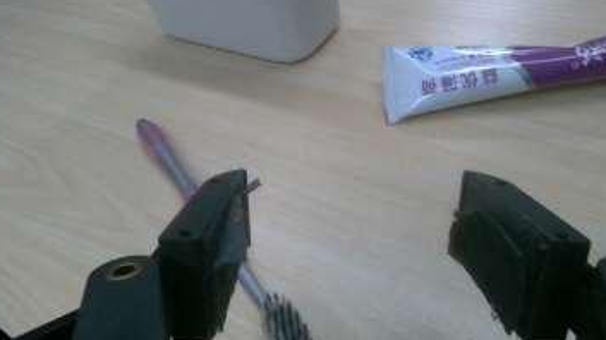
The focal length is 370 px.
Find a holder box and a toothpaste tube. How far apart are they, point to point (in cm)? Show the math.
Holder box: at (239, 7), depth ≈ 23.2 cm
Toothpaste tube: at (531, 67), depth ≈ 18.8 cm
Difference across the image ≈ 16.5 cm
Depth difference = 23.2 − 18.8 = 4.4 cm
Straight-line distance = √(difference across the image² + depth difference²) = √(16.5² + 4.4²) = 17.1 cm
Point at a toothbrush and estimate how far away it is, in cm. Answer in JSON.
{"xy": [253, 285], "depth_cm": 15.6}
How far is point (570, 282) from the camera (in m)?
0.07
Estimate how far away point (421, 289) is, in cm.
14.8
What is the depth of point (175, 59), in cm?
28.1
